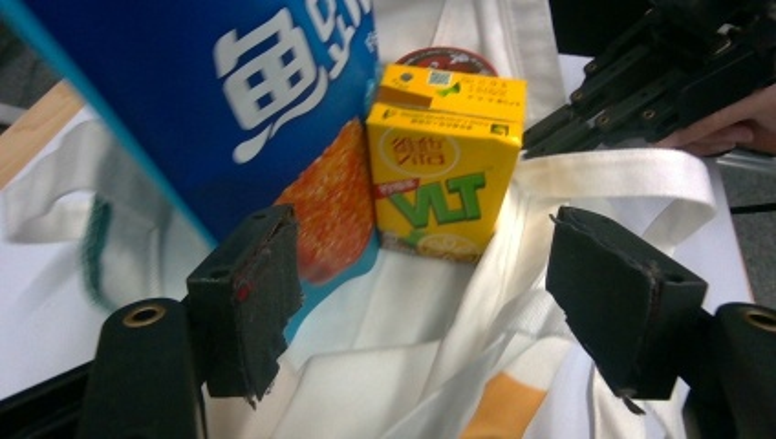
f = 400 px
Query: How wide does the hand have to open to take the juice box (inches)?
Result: 2.4
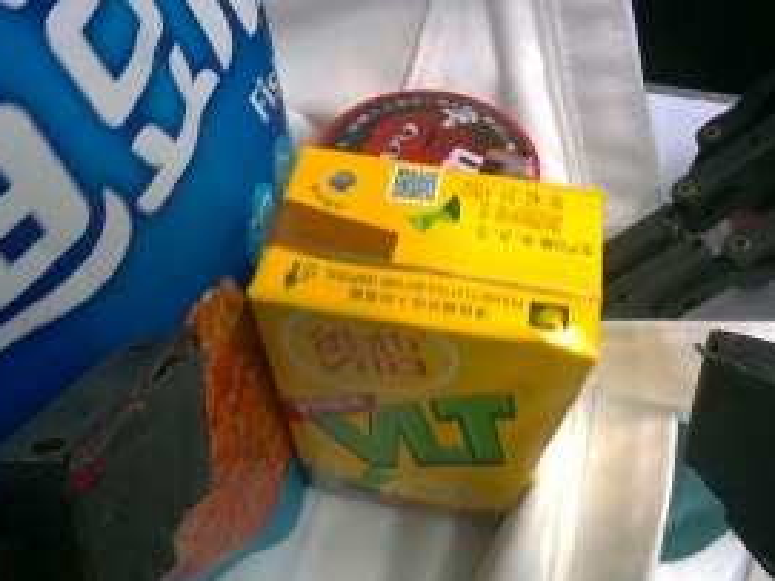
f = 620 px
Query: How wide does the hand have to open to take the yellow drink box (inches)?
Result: 2.5
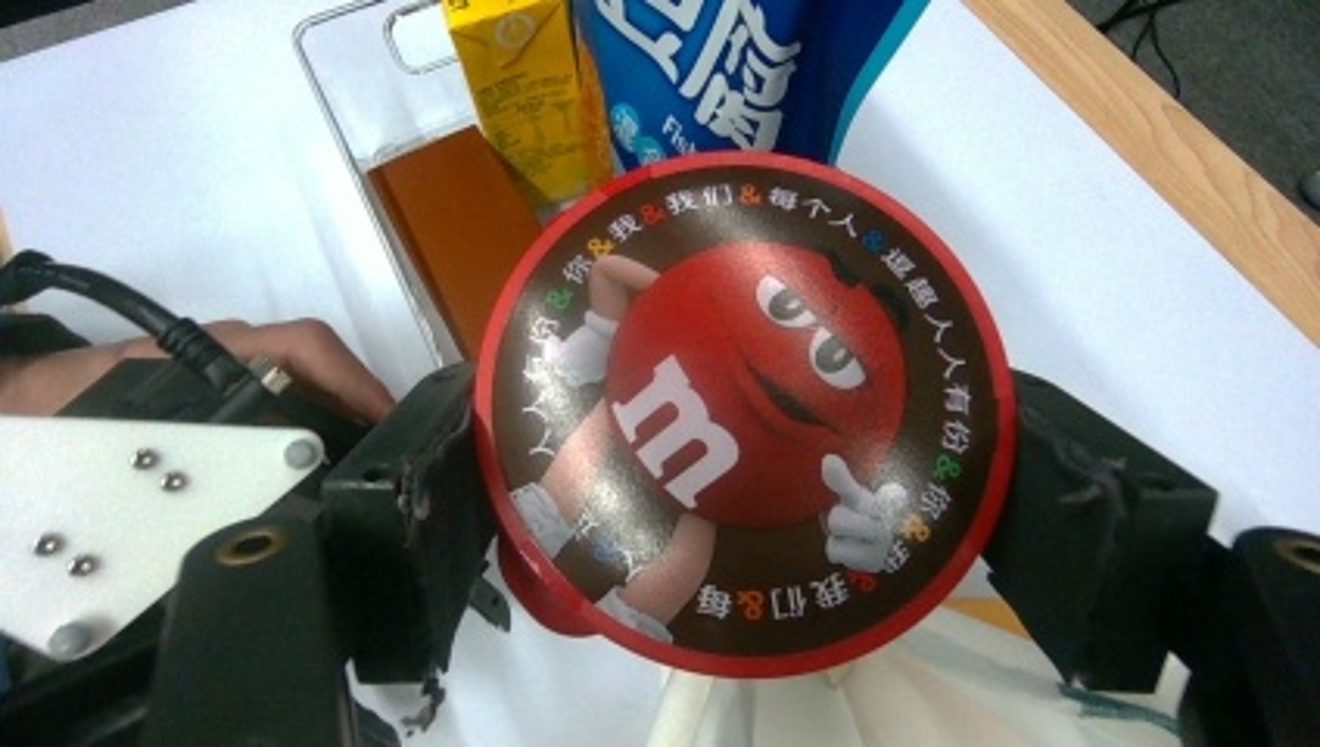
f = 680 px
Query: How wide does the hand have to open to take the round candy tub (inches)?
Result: 2.6
